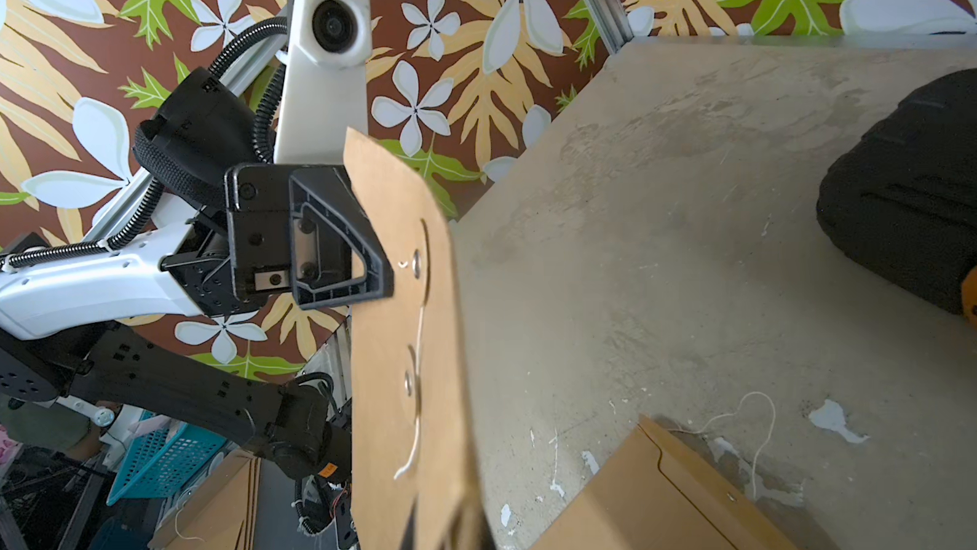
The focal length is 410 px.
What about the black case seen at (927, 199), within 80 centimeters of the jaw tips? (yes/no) yes
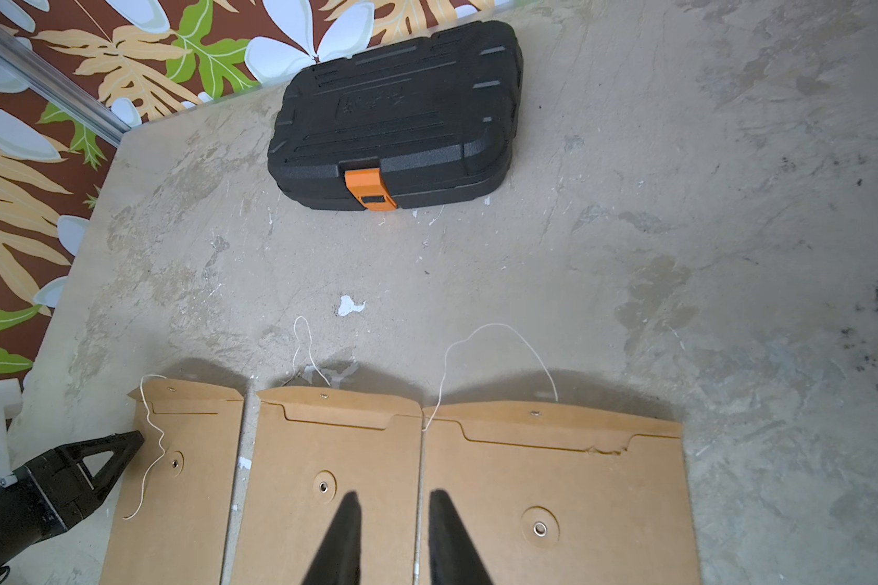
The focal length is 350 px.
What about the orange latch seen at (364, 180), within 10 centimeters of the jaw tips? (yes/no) no
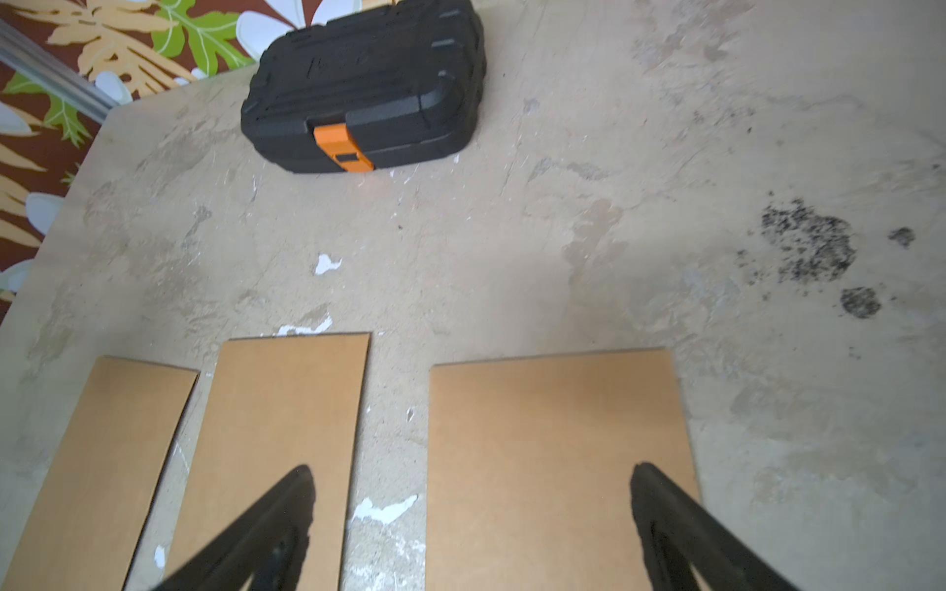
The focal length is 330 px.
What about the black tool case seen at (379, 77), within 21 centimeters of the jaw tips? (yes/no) no
